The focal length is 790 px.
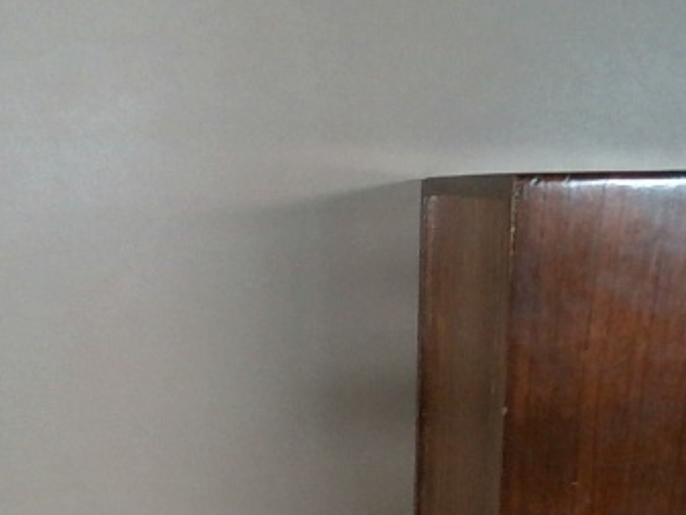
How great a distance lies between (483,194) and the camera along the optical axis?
1.445 feet

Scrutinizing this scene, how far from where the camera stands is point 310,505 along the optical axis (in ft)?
1.983

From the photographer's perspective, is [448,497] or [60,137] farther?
[60,137]

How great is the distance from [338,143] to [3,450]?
347 millimetres

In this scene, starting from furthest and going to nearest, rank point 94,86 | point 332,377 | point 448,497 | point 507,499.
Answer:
point 332,377 > point 94,86 > point 448,497 > point 507,499

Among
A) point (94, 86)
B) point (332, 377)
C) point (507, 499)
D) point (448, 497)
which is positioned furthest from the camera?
point (332, 377)

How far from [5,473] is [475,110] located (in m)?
0.447

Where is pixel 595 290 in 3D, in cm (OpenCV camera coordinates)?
(11.9, 1.6, 39.2)

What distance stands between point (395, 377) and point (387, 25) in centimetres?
25.4

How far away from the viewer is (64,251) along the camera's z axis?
1.866ft

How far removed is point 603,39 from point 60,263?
1.383ft

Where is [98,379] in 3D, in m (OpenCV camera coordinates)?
(-0.186, 0.092, 0.579)

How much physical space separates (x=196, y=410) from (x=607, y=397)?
31.1cm

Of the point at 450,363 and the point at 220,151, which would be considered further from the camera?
the point at 220,151

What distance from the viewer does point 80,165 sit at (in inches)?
22.26

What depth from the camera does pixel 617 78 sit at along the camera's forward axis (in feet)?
1.979

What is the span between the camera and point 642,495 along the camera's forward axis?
1.322ft

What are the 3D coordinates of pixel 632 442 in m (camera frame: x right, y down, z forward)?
(0.141, 0.092, 0.400)

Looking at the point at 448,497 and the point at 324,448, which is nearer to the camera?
the point at 448,497

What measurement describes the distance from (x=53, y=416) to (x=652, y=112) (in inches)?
19.47

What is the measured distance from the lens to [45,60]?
557mm

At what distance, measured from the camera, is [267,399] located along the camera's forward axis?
59.4 cm

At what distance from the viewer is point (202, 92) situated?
0.571 meters
